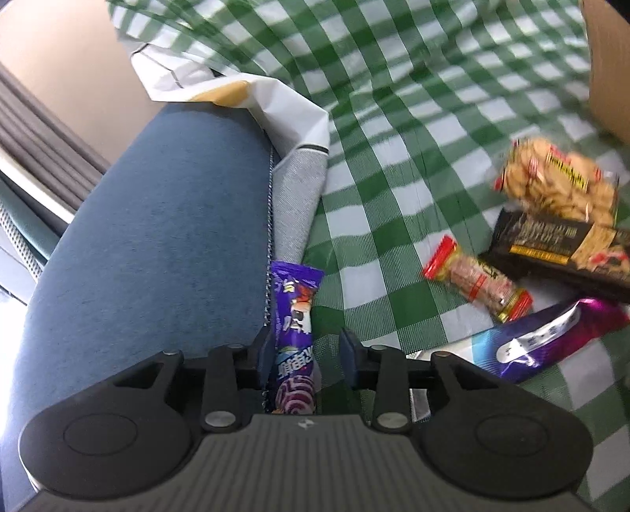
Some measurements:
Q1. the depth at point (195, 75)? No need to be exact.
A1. about 266 mm

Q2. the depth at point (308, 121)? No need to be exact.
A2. about 259 mm

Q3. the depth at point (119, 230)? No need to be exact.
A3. about 135 mm

